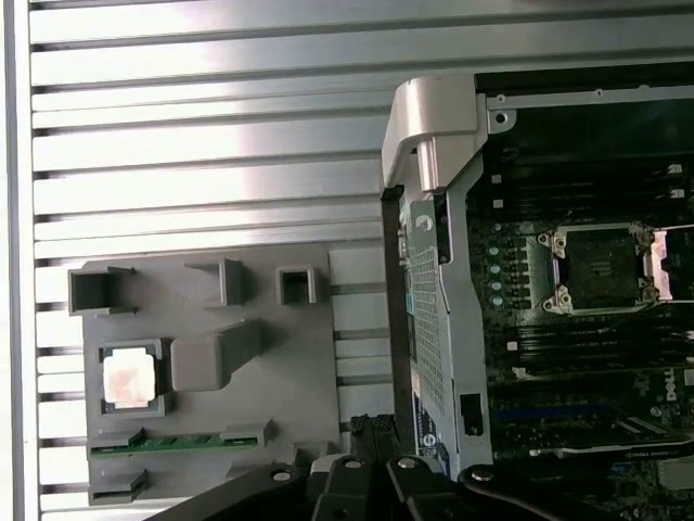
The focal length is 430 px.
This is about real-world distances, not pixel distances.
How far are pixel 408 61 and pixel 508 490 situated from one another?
0.38m

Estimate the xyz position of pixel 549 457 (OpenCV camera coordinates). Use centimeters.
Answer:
(14.1, 13.2, 29.4)

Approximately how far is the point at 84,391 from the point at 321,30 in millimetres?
390

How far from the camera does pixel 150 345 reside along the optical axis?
1.184ft

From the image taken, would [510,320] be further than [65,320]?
No

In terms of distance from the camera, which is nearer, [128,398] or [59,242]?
[128,398]

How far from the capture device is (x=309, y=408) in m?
0.37

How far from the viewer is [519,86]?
214mm

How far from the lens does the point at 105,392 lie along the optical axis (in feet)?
1.17

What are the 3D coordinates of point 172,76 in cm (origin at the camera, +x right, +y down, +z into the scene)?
(-15.8, -17.3, 39.3)

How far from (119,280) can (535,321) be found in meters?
0.36

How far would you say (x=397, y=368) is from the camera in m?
0.36

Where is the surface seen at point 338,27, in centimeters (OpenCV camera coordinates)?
(-0.6, -21.9, 39.4)

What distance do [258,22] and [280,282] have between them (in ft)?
0.81

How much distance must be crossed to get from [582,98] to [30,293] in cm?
45.0

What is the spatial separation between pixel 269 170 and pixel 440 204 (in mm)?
204

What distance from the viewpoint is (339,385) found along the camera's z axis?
0.38 metres

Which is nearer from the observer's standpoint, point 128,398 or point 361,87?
point 128,398

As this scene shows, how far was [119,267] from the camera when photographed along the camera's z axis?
35.7cm

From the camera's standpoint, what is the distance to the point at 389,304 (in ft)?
1.19

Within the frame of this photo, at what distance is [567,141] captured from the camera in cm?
30.2
